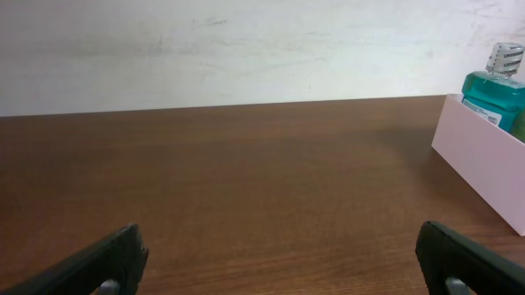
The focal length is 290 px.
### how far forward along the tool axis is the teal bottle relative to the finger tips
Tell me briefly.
The teal bottle is 0.270 m ahead.

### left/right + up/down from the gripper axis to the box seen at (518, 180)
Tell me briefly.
Move 0.258 m to the right and 0.109 m down.

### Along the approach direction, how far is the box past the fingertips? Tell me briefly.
Estimated 0.190 m.

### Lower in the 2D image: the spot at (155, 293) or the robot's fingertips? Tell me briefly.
In the 2D image, the spot at (155, 293) appears lower than the robot's fingertips.

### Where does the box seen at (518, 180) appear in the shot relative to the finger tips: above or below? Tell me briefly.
The box seen at (518, 180) appears above the finger tips in the shot.

